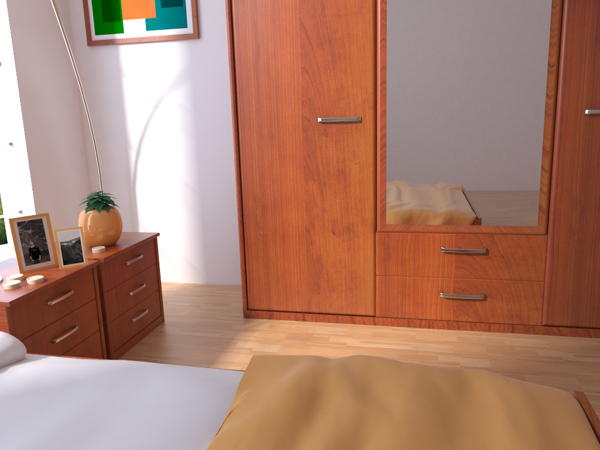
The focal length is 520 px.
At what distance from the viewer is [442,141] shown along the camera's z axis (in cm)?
209

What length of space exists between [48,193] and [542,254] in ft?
7.75

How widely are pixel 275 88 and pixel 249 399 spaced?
144 cm

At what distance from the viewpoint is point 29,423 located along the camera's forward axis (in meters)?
1.12

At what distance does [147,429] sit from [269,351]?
41.2 inches

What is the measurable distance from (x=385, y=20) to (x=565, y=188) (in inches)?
37.9

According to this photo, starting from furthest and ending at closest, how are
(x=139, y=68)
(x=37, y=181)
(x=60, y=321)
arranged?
(x=139, y=68)
(x=37, y=181)
(x=60, y=321)

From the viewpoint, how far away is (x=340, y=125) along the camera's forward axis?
2.16 meters

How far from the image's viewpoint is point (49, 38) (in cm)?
266

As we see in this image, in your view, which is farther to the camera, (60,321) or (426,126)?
(426,126)

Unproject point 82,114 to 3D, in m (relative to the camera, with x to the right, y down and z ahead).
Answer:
(-1.22, -0.62, 2.92)

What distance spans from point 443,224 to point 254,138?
881 millimetres

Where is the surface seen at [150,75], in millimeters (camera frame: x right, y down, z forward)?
(-800, -800, 2787)

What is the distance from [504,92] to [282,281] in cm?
121

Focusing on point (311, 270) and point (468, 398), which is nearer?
point (468, 398)

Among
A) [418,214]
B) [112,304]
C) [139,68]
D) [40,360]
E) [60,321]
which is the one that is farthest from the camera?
[139,68]

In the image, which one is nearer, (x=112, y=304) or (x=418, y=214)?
(x=112, y=304)

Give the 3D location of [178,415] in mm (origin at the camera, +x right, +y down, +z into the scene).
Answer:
(-259, 404, 1105)

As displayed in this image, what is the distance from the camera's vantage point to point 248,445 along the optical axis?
93cm

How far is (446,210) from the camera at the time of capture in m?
2.14

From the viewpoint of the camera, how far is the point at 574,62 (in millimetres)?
1929

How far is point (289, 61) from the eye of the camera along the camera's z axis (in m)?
2.16

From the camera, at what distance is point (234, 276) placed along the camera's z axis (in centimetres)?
293
